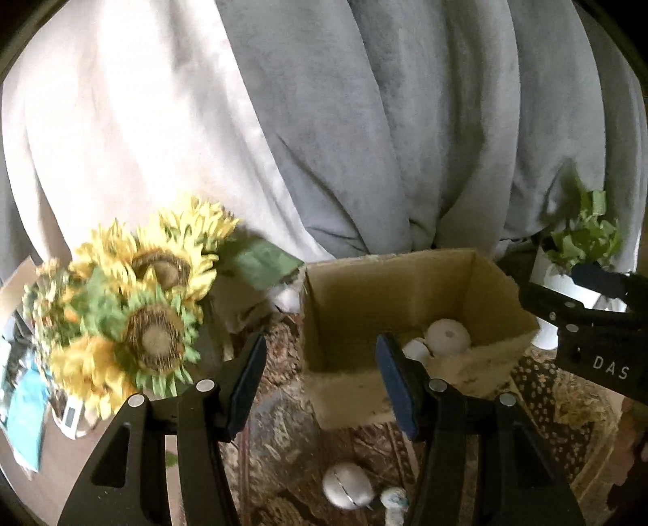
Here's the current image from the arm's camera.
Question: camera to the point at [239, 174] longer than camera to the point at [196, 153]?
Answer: Yes

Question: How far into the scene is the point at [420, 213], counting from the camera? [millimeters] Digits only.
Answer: 313

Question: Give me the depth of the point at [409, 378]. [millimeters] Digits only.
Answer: 79

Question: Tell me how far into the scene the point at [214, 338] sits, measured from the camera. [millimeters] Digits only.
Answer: 244

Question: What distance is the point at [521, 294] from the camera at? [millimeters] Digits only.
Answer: 127

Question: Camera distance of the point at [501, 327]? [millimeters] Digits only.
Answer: 235

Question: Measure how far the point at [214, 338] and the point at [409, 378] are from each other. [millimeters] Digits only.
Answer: 223

